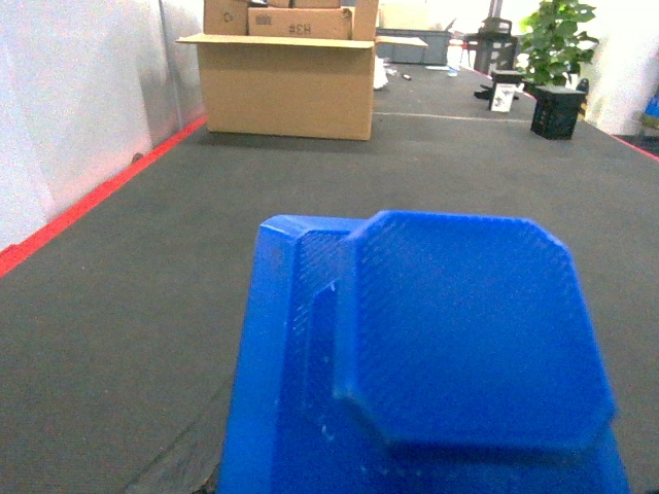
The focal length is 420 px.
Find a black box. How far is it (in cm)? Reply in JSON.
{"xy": [559, 103], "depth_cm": 122.2}
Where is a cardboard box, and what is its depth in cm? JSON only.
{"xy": [289, 23], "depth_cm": 106.5}
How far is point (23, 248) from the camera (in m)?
0.636
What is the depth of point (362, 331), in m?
0.063
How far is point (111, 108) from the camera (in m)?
0.887
